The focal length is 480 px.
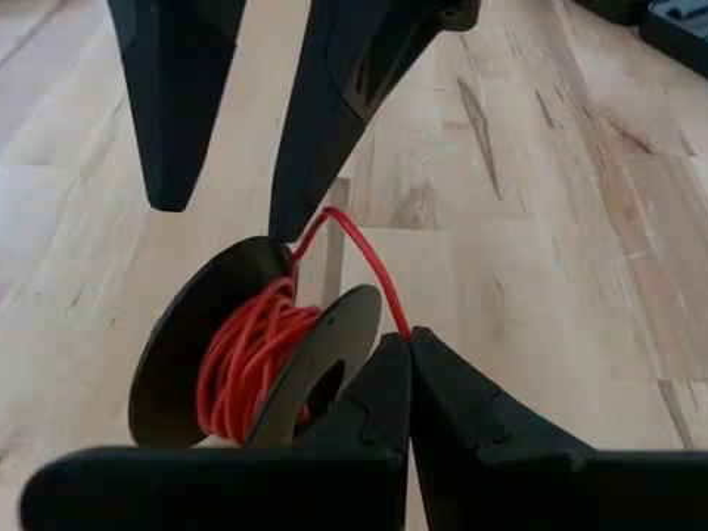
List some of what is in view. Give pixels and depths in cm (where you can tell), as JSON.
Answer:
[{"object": "spool disc", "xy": [261, 255], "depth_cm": 12.7}, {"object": "thin red cord", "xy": [247, 370]}]

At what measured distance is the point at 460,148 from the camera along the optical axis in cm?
24.6

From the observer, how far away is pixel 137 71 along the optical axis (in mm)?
112

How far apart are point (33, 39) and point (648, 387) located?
395 mm

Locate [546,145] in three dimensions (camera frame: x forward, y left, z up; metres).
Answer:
(0.248, -0.101, 0.063)

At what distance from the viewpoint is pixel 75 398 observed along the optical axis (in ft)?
0.539

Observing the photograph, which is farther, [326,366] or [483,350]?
[483,350]

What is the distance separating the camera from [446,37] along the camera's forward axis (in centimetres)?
31.5

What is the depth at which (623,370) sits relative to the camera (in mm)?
170

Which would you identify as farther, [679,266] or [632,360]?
[679,266]

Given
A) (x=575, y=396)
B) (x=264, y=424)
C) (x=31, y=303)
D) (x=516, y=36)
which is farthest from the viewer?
(x=516, y=36)

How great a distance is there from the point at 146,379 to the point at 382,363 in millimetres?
62

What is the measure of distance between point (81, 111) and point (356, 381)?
262 mm

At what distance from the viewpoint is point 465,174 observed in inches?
9.19

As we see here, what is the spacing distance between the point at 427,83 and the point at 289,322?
0.210 metres

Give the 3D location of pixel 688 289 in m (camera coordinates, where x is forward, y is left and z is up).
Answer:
(0.191, -0.137, -0.010)

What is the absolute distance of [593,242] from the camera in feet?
0.680

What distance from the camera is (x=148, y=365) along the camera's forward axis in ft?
0.371
